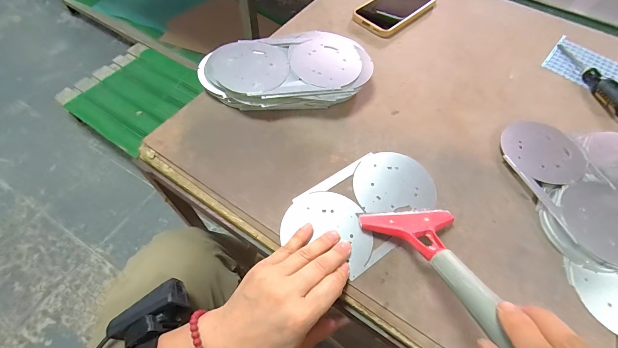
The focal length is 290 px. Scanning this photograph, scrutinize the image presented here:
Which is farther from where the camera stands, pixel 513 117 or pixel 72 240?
pixel 72 240

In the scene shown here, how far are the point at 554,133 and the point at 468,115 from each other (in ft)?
0.358

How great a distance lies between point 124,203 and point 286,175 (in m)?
1.061

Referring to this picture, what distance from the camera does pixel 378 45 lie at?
46.1cm

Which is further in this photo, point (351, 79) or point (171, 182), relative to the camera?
point (351, 79)

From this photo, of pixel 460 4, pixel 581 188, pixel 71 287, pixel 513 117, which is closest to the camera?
pixel 581 188

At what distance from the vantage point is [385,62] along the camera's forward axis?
1.443 feet

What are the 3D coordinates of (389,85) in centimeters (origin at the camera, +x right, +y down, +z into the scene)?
(11.7, -12.8, 41.7)

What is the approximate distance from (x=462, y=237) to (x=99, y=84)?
1.533m

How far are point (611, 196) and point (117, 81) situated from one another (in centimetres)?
160.7

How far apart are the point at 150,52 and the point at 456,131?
4.685 feet

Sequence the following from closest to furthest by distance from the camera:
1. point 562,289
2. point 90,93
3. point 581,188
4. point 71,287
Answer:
point 562,289 → point 581,188 → point 71,287 → point 90,93

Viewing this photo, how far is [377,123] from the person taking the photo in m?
0.382

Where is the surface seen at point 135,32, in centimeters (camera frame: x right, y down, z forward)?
(-84.5, -68.8, 139.7)

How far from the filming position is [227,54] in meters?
0.383

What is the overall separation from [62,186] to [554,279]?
1.617m

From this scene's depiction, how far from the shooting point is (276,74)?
1.212 ft

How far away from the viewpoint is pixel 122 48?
157.7 cm

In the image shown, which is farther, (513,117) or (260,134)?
(513,117)

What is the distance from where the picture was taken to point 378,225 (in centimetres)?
29.2

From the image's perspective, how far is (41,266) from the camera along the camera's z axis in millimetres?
1059

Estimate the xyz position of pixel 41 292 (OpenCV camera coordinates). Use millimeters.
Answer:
(-928, 411, 997)

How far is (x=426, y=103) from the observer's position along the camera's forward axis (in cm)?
40.5
